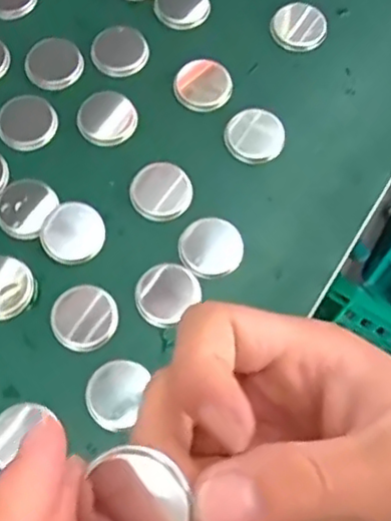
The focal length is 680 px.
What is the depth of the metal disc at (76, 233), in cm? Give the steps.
Endpoints: (39, 233), (106, 233)
Actual size ≈ 3.2 cm
Size in the image = 106 − 39 = 67 px
Distance = focal length × actual size ÷ size in the image = 680 × 3.2 ÷ 67 = 32.5 cm
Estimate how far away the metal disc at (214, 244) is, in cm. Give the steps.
Endpoints: (177, 247), (244, 247)
Actual size ≈ 3.2 cm
Size in the image = 244 − 177 = 67 px
Distance = focal length × actual size ÷ size in the image = 680 × 3.2 ÷ 67 = 32.5 cm
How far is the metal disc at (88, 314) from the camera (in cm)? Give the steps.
Endpoints: (49, 318), (118, 318)
Actual size ≈ 3.2 cm
Size in the image = 118 − 49 = 69 px
Distance = focal length × actual size ÷ size in the image = 680 × 3.2 ÷ 69 = 31.5 cm
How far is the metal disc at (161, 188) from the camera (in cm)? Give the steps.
Endpoints: (129, 191), (193, 191)
Actual size ≈ 3.2 cm
Size in the image = 193 − 129 = 64 px
Distance = focal length × actual size ÷ size in the image = 680 × 3.2 ÷ 64 = 34.0 cm
